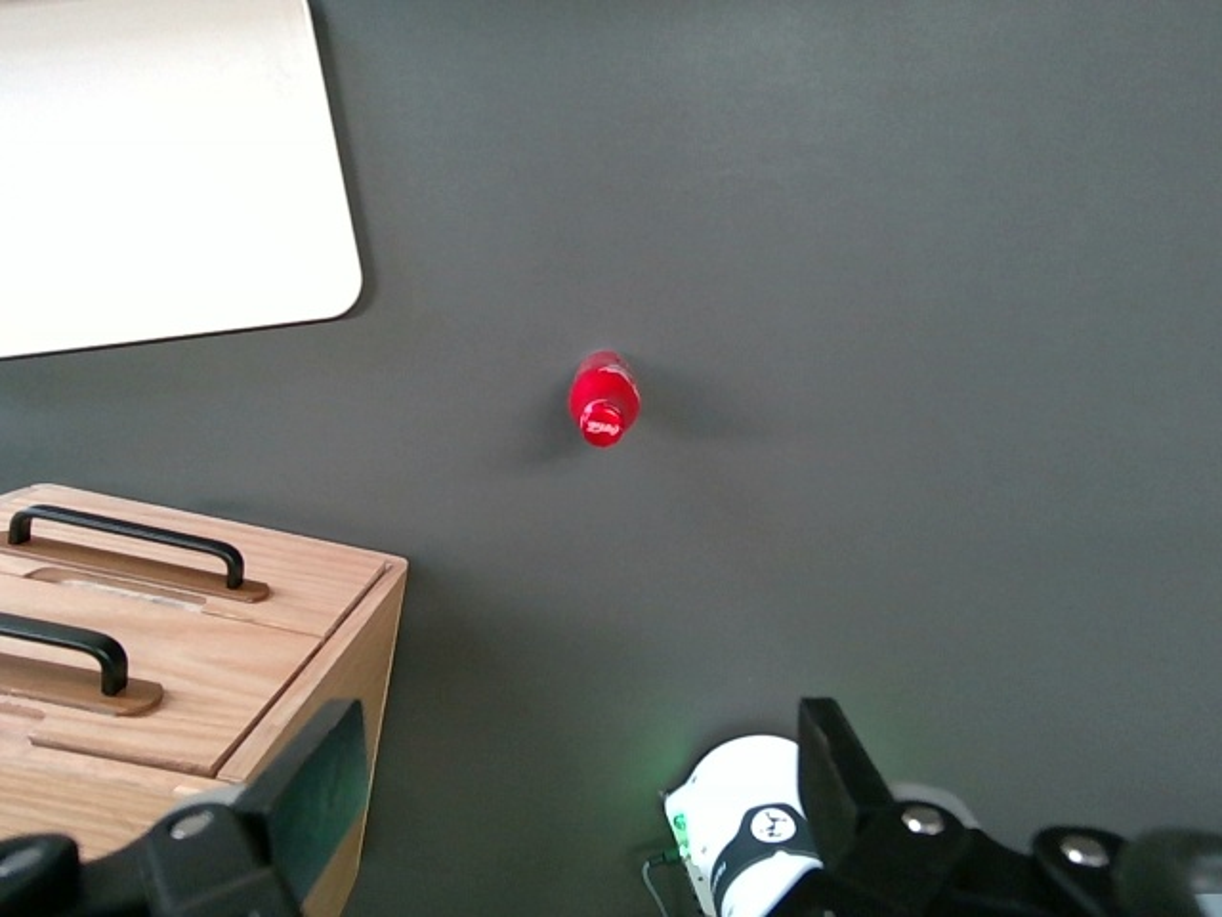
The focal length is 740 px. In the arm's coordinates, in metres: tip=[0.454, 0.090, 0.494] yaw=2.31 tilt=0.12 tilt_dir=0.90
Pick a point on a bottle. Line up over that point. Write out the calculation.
Bottle: pixel (604, 400)
Going straight down, the gripper lands at: (596, 414)
Offset right in the picture ≈ 0.005 m
Offset up in the picture ≈ 0.007 m
Picture right, in the arm's axes = (cos(yaw), sin(yaw)) = (cos(2.31), sin(2.31)) = (-0.674, 0.739)
Picture up, in the arm's axes = (-sin(yaw), cos(yaw)) = (-0.739, -0.674)
Move = offset right × picture right + offset up × picture up = 0.005 × (-0.674, 0.739) + 0.007 × (-0.739, -0.674) = (-0.009, -0.001) m
Target = tip + move = (0.454, 0.090) + (-0.009, -0.001) = (0.445, 0.089) m
Distance to move = √((-0.009)² + (-0.001)²) = 0.009 m
Lined up to begin with (within 0.02 m)? 0.009 < 0.02, so yes
